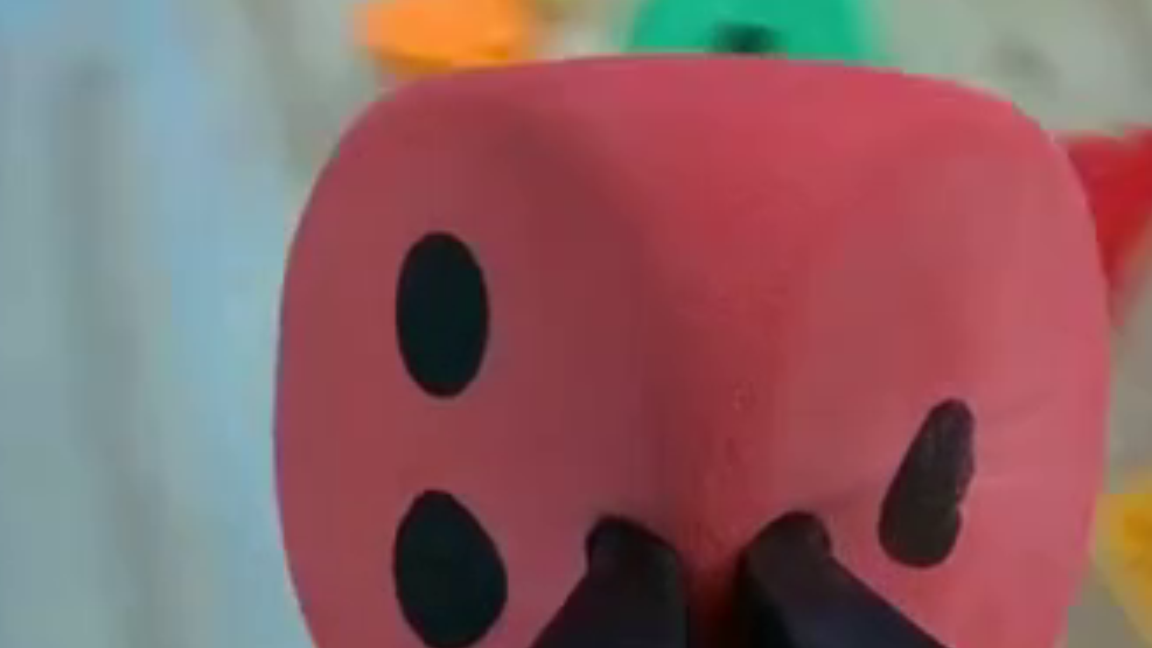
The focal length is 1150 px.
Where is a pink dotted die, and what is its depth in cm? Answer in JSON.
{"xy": [691, 292], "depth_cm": 10.3}
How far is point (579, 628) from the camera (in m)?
0.081
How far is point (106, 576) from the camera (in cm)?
43.6
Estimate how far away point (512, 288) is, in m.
0.117
